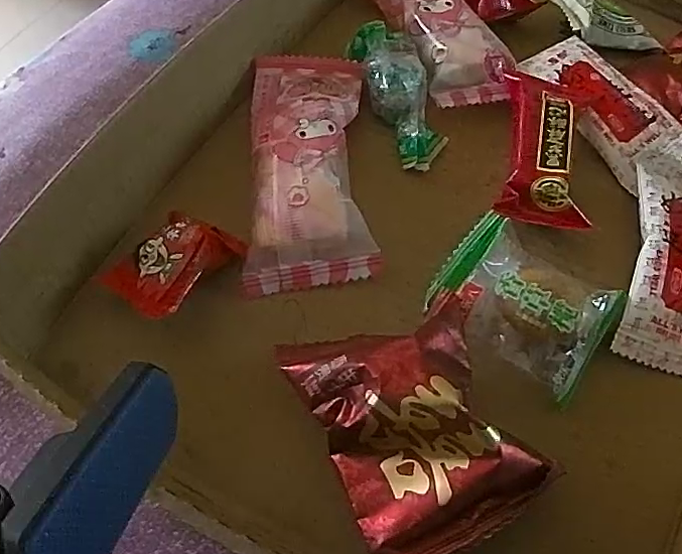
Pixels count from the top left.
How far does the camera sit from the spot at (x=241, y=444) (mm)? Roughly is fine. 163 mm.
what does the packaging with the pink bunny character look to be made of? thin, partly see-through plastic film
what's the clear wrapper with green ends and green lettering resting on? It's lying on the flat brown surface, among the other wrapped snacks.
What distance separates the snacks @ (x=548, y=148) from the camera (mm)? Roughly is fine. 187 mm.
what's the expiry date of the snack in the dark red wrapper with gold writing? Can't tell from this photo, no expiry date is readable on it.
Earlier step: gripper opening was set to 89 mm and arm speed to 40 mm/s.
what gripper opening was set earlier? The gripper opening was set to 89 mm.
